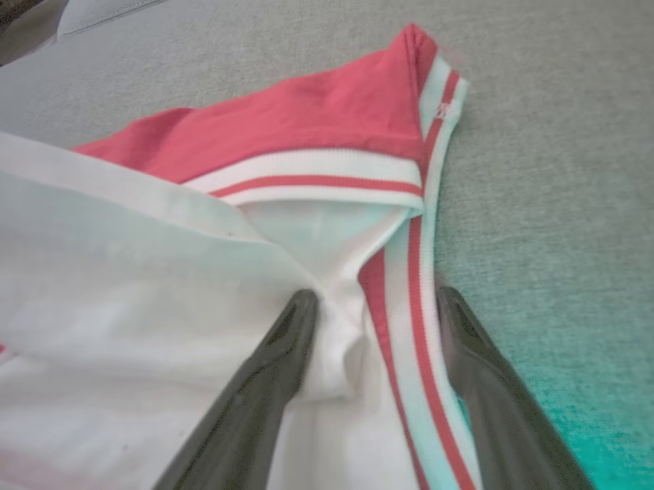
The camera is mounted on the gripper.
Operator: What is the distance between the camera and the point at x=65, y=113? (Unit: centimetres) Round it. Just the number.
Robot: 21
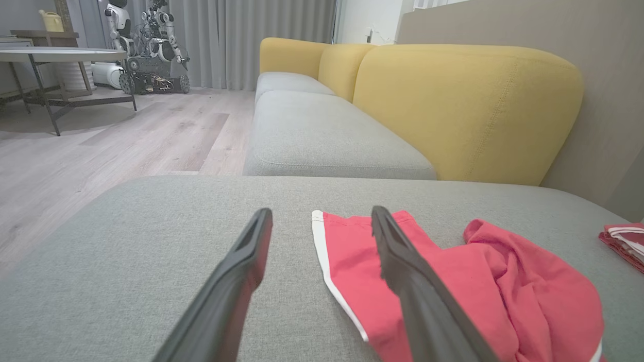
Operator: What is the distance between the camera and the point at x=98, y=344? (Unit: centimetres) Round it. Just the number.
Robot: 19
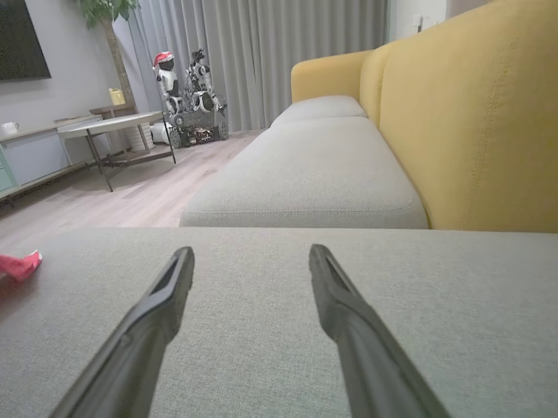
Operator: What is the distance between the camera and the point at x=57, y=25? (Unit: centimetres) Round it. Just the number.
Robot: 249
